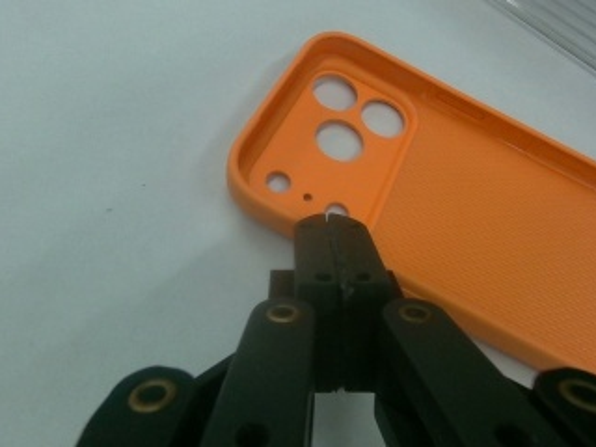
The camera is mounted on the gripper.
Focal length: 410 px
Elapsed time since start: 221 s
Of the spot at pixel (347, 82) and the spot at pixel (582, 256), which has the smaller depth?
The spot at pixel (582, 256).
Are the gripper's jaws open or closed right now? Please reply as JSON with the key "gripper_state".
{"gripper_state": "closed"}
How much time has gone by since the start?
221 seconds
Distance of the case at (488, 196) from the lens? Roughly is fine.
13 centimetres.
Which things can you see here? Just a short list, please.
Phone case, black gripper, white surface, clear ridged item
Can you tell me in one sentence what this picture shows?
A black robotic gripper is poised over an orange phone case with camera cutouts, lying on a pale surface.
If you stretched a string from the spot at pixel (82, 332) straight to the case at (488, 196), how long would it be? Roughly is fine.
13 centimetres.
